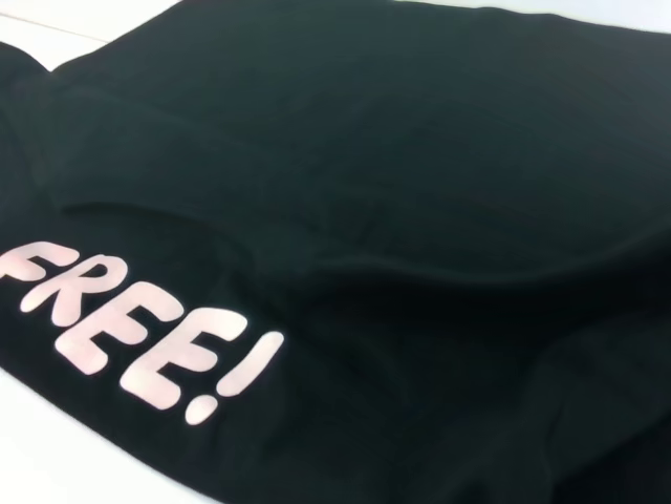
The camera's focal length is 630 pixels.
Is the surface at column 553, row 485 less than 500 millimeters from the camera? Yep
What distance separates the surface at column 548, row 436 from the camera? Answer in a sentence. Measured from the camera, the surface at column 548, row 436 is 233 millimeters away.
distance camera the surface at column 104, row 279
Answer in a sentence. The distance between the lens and the surface at column 104, row 279 is 325 millimeters.
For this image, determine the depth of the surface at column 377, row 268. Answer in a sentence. From where the picture was taken, the surface at column 377, row 268 is about 300 millimeters away.
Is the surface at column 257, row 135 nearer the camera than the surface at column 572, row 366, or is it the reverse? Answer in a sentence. From the camera's viewpoint, the closer of the surface at column 257, row 135 and the surface at column 572, row 366 is the surface at column 572, row 366.
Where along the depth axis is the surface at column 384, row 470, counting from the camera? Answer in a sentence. The surface at column 384, row 470 is at a depth of 230 millimeters.
